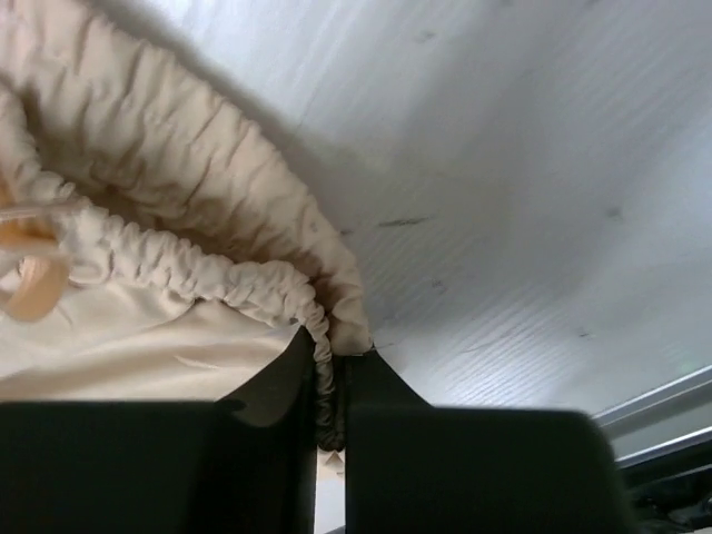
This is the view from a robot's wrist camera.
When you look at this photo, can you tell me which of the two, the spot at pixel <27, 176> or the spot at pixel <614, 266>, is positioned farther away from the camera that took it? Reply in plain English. It would be the spot at pixel <614, 266>.
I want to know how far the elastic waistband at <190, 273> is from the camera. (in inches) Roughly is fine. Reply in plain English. Its depth is about 4 inches.
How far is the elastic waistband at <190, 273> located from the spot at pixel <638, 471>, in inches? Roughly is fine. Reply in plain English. approx 9 inches
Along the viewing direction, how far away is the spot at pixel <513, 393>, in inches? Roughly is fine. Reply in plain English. Estimated at 7 inches.
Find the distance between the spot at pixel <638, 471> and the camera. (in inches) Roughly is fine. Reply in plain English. I'd estimate 8 inches.
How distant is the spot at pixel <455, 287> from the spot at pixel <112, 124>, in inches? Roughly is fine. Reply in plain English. 4 inches or so.
